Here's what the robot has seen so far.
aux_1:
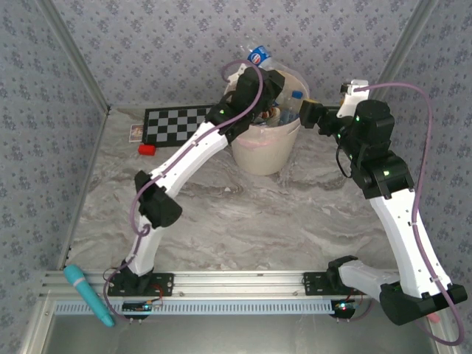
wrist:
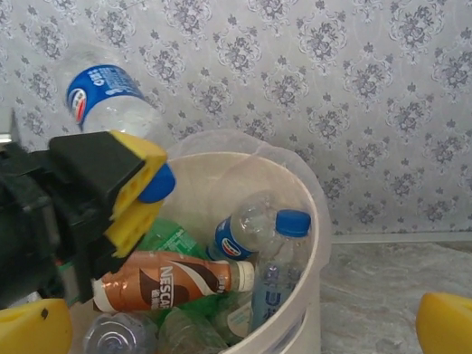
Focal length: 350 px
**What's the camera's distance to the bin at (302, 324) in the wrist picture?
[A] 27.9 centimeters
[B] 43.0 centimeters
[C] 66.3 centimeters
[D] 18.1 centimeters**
[A] 27.9 centimeters

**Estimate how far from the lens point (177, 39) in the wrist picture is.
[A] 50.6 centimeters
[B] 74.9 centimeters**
[A] 50.6 centimeters

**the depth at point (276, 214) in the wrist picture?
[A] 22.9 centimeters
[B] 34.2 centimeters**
[B] 34.2 centimeters

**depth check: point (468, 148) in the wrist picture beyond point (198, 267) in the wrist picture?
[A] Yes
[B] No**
[A] Yes

